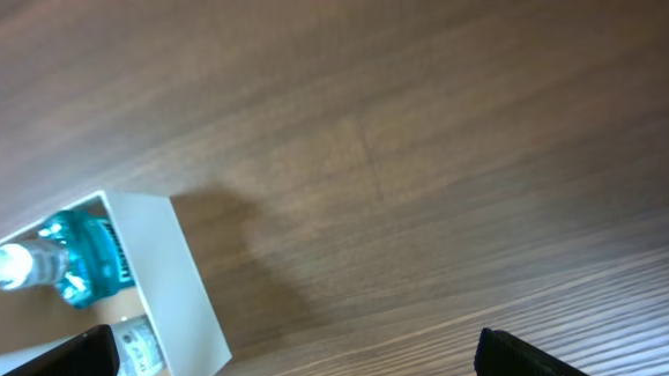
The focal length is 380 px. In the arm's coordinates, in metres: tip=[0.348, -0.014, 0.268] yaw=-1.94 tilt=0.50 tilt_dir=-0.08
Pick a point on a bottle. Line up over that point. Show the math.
Bottle: pixel (72, 260)
Where the gripper would land: (351, 257)
Offset right in the picture ≈ -0.193 m
Offset up in the picture ≈ 0.003 m
Picture right, in the arm's axes = (cos(yaw), sin(yaw)) = (cos(-1.94), sin(-1.94)) = (-0.361, -0.933)
Picture up, in the arm's axes = (-sin(yaw), cos(yaw)) = (0.933, -0.361)
Move = offset right · picture right + offset up · picture up = -0.193 · (-0.361, -0.933) + 0.003 · (0.933, -0.361) = (0.072, 0.179) m
Goal = tip + move = (0.348, -0.014) + (0.072, 0.179) = (0.420, 0.165) m
Length of the move = √(0.072² + 0.179²) = 0.193 m
Lined up before moving (within 0.02 m)? 0.193 ≥ 0.02, so no
